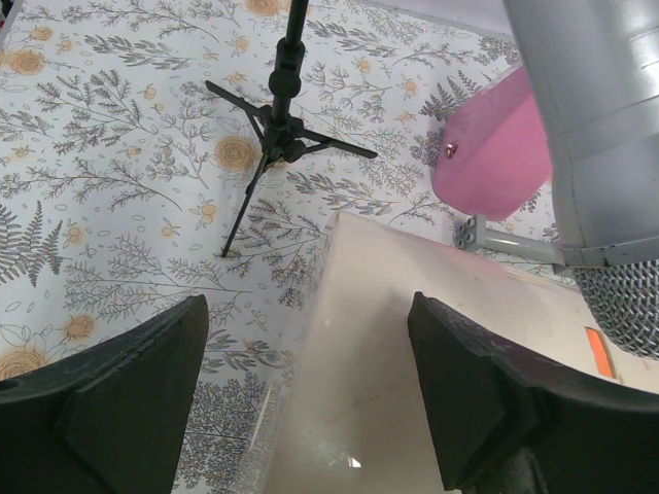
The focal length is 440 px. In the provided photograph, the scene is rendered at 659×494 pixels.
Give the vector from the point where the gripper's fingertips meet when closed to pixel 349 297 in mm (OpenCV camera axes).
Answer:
(15, -3, 3)

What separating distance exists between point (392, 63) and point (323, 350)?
1.491ft

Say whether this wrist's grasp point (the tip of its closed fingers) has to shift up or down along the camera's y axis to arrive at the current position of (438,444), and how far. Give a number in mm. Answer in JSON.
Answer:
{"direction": "down", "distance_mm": 33}

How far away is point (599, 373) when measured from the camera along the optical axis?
0.523ft

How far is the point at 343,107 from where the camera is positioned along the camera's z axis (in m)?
0.479

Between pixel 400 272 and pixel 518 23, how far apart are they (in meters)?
0.086

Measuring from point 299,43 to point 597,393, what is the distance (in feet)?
0.900

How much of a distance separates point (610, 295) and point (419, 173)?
0.371 metres

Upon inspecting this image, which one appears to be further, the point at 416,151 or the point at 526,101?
the point at 416,151

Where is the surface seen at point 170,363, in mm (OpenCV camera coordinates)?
(-40, 29, 109)

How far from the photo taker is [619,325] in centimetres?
11.3

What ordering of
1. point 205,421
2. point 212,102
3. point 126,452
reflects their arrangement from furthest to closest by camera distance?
point 212,102 > point 205,421 > point 126,452

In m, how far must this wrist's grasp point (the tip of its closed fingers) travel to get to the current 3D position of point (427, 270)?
0.052

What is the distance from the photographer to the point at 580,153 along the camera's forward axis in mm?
111

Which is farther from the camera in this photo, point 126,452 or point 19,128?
point 19,128

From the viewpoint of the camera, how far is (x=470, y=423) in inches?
3.83

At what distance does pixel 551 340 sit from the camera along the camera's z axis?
0.164 meters

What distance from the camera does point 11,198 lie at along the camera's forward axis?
0.373 metres

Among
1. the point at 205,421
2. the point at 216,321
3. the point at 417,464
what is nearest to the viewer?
the point at 417,464

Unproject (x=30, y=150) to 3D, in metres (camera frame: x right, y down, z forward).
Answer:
(-0.273, -0.088, 0.390)

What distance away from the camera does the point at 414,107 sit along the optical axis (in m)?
0.500

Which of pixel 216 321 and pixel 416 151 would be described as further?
pixel 416 151

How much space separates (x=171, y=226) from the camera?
394 mm

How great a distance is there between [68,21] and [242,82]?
0.621 feet

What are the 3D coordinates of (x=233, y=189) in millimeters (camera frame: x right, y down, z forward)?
(-92, -54, 420)

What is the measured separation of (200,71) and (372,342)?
0.406m

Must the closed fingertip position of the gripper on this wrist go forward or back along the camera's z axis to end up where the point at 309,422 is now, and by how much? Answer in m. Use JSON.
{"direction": "back", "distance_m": 0.019}
